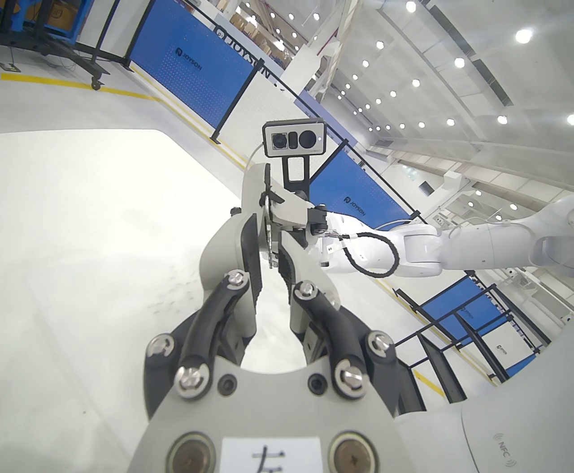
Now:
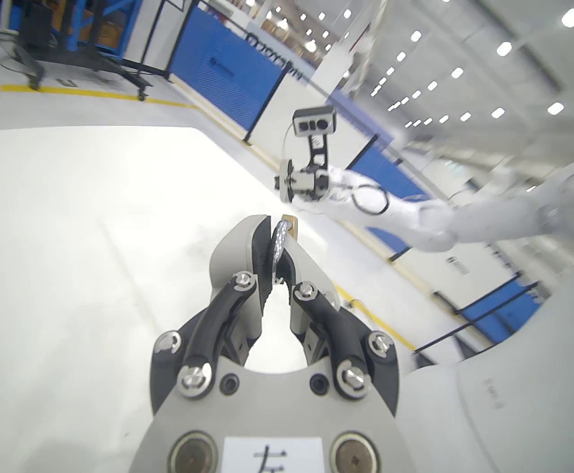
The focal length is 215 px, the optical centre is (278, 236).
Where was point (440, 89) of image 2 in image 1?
[399, 97]
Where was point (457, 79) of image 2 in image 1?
[415, 89]
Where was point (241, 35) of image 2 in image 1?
[210, 26]
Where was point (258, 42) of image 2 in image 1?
[227, 35]
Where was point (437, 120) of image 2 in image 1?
[397, 126]
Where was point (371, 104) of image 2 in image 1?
[337, 107]
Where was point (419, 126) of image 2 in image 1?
[379, 131]
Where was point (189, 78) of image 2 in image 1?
[151, 68]
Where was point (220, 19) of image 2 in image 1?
[187, 8]
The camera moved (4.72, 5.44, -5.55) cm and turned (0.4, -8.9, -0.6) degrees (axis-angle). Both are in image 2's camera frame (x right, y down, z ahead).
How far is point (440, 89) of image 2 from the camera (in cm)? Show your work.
Same point in image 1: (399, 97)
Lens distortion: too large to triangulate
Depth by eye ~ 412.3 cm
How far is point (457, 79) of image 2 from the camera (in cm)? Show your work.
Same point in image 1: (415, 89)
Lens distortion: too large to triangulate
Depth by eye ~ 374.6 cm
